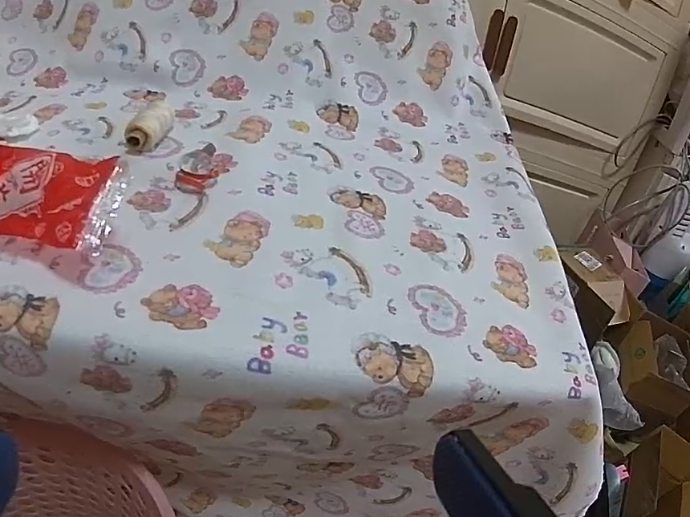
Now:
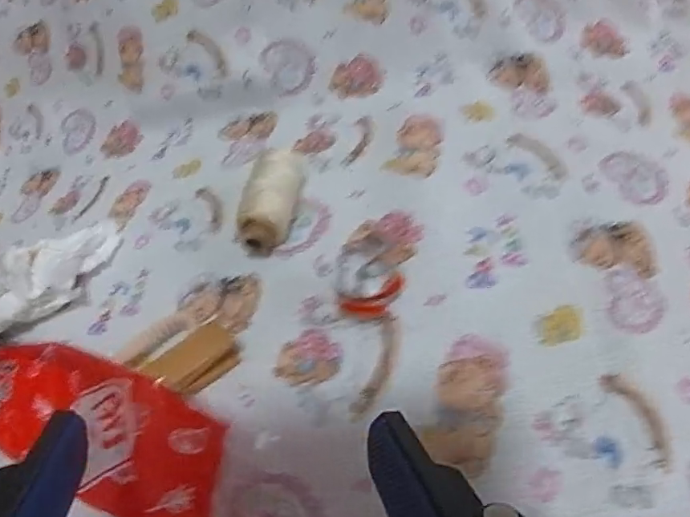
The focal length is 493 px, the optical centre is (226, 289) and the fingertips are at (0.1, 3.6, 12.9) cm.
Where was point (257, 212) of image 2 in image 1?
[141, 124]
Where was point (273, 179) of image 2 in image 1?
[157, 113]
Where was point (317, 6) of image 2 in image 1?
[222, 36]
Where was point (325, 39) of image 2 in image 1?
[217, 58]
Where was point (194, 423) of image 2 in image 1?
[93, 172]
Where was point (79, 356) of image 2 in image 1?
[17, 148]
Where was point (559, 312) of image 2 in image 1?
[311, 216]
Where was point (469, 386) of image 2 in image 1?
[244, 231]
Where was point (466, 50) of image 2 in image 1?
[309, 92]
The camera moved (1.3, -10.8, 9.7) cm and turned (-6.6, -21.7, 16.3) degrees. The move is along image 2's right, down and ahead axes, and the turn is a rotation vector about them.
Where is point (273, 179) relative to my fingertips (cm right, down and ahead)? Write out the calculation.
Match in image 1: (157, 113)
Lens distortion: small
With the camera's turn undone = (157, 113) rotated by (6.6, 21.7, -16.3) degrees = (287, 47)
Shift in y = 47 - 179 = -132 px
Pixels from centre = 47 - 289 = -242 px
Depth = (focal length * move down - pixels from centre * move ahead) / shift = (493 * (-10.8) - (-242) * 9.7) / (-132) = (-5324.4 - (-2347.4)) / (-132) = -2977 / (-132) = 22.6 cm
Right of the camera ~ 2.2 cm
Down from the camera ~ -5.2 cm
Offset = (right, down, depth) - fingertips = (2.2, -5.2, 22.6) - (0.1, 3.6, 12.9) = (2.1, -8.8, 9.7) cm
Between the fingers? no
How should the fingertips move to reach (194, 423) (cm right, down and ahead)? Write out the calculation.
Match in image 1: (93, 172)
Lens distortion: small
With the camera's turn undone = (93, 172) rotated by (6.6, 21.7, -16.3) degrees = (244, 132)
Shift in y = 132 - 423 = -291 px
Pixels from centre = 132 - 289 = -157 px
Depth = (focal length * move down - pixels from centre * move ahead) / shift = (493 * (-10.8) - (-157) * 9.7) / (-291) = (-5324.4 - (-1522.9)) / (-291) = -3801.5 / (-291) = 13.1 cm
Right of the camera = (x - centre x) * depth / focal length = (194 - 226) * 13.1 / 493 = -0.9 cm
Down from the camera = (y - centre y) * depth / focal length = (423 - 289) * 13.1 / 493 = 3.6 cm
Offset = (right, down, depth) - fingertips = (-0.9, 3.6, 13.1) - (0.1, 3.6, 12.9) = (-1.0, 0.0, 0.2) cm
Between the fingers? yes
